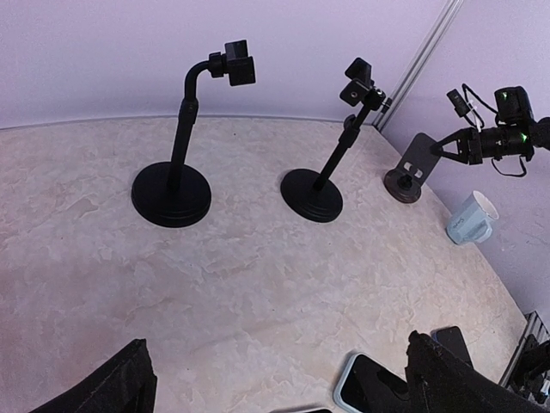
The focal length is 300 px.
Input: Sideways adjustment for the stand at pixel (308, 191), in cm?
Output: 5.4 cm right.
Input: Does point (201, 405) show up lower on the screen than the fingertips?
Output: Yes.
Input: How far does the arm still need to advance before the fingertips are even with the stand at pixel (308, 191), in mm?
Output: Approximately 397 mm.
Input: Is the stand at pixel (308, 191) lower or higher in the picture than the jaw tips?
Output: Higher.
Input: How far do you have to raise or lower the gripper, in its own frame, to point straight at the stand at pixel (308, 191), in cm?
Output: 10.9 cm down.
